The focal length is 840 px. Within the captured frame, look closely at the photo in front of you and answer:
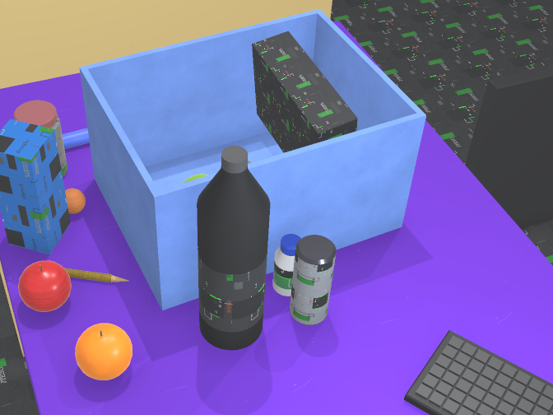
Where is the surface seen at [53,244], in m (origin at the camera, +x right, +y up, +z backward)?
(-0.333, -0.055, -1.241)

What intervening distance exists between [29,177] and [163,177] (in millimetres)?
281

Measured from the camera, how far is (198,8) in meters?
1.65

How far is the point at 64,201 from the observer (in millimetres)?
1246

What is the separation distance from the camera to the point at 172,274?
1135 mm

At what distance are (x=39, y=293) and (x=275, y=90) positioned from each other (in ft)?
1.44

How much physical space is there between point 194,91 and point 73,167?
24.3cm

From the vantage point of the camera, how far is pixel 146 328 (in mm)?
1152

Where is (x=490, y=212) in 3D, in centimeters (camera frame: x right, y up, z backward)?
(34.1, -0.7, -135.4)

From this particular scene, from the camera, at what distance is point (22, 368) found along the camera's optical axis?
6.928ft

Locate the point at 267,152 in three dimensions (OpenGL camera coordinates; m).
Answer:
(-0.015, 0.093, -1.426)

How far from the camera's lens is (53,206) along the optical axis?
3.979ft

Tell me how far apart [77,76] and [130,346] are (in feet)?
2.20

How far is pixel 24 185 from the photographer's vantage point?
1.15 metres

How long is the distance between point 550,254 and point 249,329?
161.2 cm

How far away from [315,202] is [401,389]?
277 mm

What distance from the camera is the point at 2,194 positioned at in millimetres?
1175

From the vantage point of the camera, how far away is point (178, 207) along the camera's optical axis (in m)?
1.05
